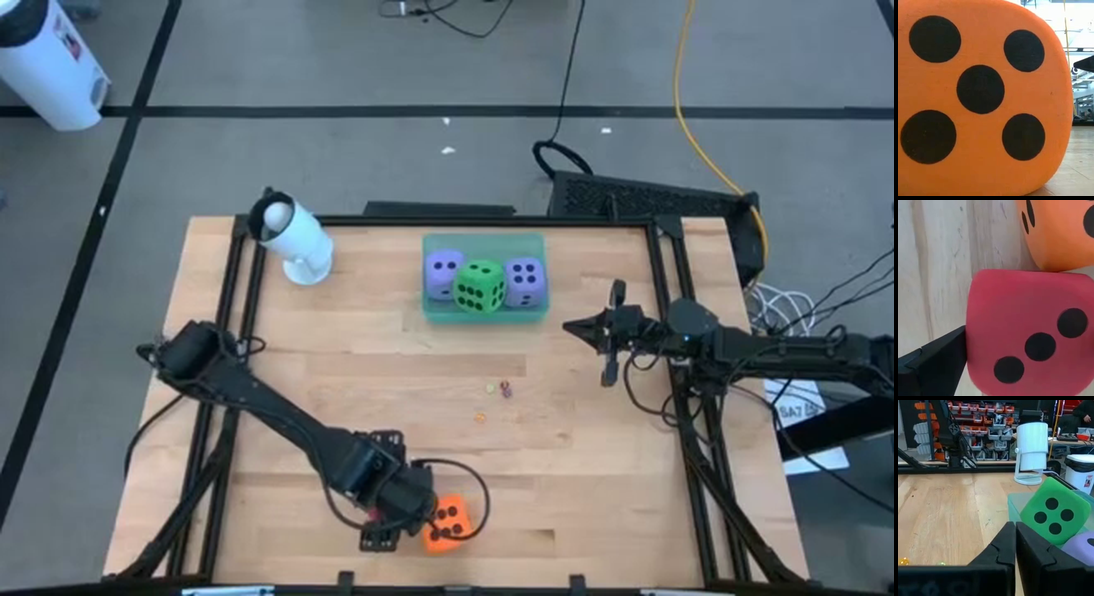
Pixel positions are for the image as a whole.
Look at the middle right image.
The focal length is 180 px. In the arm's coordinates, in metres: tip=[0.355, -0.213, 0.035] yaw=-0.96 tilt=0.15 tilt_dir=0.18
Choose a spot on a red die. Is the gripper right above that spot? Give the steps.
Red die: pixel (1031, 330)
Spot straight below the gripper: (1033, 330)
Error right in the picture ~ -0.003 m
Error up in the picture ~ 0.006 m
Picture right, in the arm's axes = (cos(yaw), sin(yaw)) = (cos(-0.96), sin(-0.96)) = (0.574, -0.819)
Picture up, in the arm's axes = (-sin(yaw), cos(yaw)) = (0.819, 0.574)
Move = error right * picture right + error up * picture up = -0.003 * (0.574, -0.819) + 0.006 * (0.819, 0.574) = (0.003, 0.006) m
Target = tip + move = (0.355, -0.213) + (0.003, 0.006) = (0.358, -0.207) m
Distance to move = sqrt(0.003**2 + 0.006**2) = 0.007 m
Lined up (within 0.02 m)? 0.007 < 0.02, so yes
